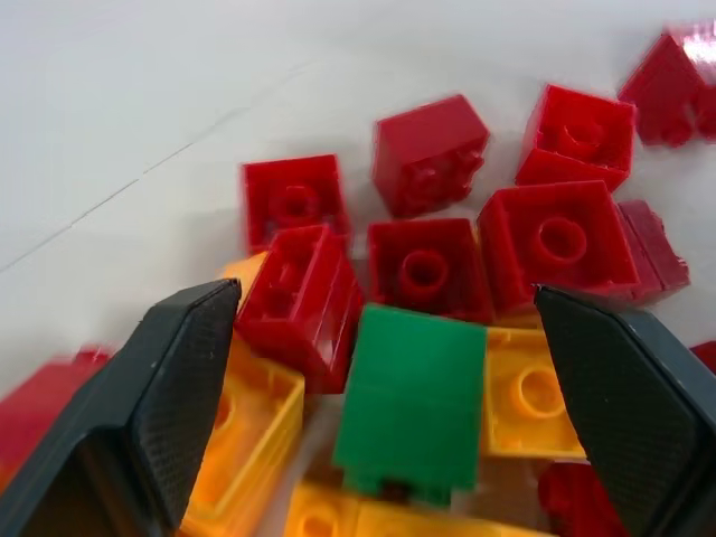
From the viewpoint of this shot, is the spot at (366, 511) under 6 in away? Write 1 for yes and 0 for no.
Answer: 1
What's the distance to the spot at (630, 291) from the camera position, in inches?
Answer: About 5 in.
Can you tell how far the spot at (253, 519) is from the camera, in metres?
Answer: About 0.11 m.
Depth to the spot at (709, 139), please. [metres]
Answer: About 0.17 m.
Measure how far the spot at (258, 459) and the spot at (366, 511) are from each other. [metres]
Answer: About 0.03 m.
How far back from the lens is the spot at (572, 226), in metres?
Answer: About 0.12 m.
